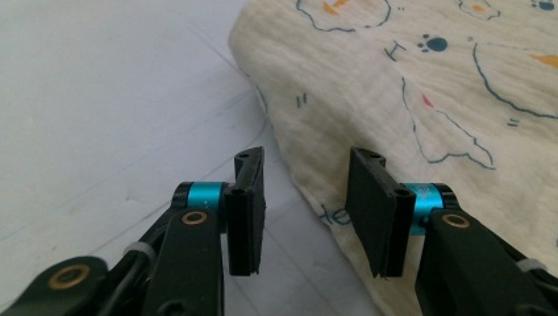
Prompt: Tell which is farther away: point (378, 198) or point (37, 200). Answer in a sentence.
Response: It's point (37, 200).

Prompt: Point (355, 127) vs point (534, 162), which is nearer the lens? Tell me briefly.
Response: Looks like point (355, 127).

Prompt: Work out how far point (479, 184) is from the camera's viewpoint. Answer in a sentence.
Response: The depth is 0.101 metres.

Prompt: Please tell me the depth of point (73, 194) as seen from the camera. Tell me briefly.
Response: Close to 0.114 metres.

